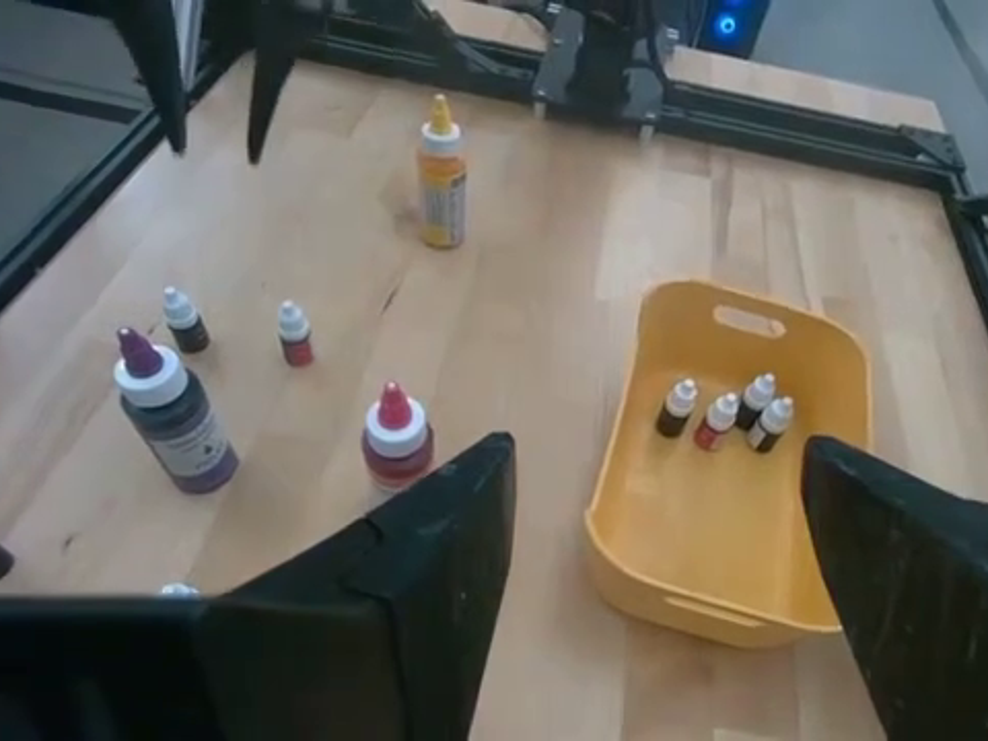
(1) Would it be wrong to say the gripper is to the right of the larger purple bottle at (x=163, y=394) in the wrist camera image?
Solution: no
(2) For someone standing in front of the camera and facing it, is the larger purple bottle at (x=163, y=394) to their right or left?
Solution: right
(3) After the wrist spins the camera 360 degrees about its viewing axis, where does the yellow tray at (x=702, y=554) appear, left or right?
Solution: right
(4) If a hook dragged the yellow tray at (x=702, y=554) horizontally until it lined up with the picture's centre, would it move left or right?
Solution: left
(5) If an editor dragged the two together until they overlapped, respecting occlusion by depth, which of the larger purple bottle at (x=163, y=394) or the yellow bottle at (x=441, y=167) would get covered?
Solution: the yellow bottle
